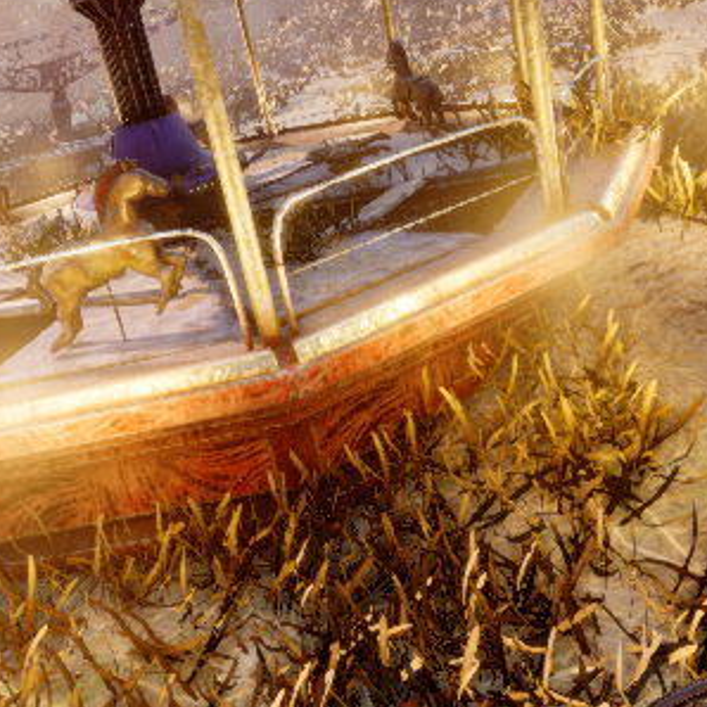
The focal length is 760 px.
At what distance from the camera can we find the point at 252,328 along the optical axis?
4258mm

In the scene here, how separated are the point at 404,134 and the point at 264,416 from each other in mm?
5894

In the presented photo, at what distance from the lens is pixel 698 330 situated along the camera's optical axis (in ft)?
14.5

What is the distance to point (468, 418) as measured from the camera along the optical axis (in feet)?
14.9

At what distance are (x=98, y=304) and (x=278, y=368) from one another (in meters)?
2.24

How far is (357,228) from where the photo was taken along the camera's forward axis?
5.33m

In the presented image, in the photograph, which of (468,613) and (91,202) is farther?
(91,202)

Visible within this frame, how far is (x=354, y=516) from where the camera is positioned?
396 centimetres

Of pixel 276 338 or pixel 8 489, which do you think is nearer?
pixel 276 338

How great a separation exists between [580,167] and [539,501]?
103 inches

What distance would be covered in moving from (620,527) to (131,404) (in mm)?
2273

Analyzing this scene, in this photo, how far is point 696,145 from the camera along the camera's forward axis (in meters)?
8.41

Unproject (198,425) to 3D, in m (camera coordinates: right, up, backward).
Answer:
(-0.76, -0.34, -3.59)

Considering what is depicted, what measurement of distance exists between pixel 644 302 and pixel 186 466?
9.04 feet

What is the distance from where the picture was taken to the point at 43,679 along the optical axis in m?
3.22

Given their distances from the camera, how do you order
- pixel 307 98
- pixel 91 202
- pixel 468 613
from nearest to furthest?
pixel 468 613 < pixel 91 202 < pixel 307 98

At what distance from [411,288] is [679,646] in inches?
70.2

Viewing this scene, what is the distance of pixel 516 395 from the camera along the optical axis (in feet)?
13.4

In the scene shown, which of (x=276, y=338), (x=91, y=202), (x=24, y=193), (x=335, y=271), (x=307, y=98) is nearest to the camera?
(x=276, y=338)

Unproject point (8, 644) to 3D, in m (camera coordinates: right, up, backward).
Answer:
(-1.72, -1.43, -3.66)

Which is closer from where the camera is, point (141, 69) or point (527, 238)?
point (527, 238)

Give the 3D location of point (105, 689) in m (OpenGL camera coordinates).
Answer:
(-1.13, -1.49, -3.39)

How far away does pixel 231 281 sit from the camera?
3422mm
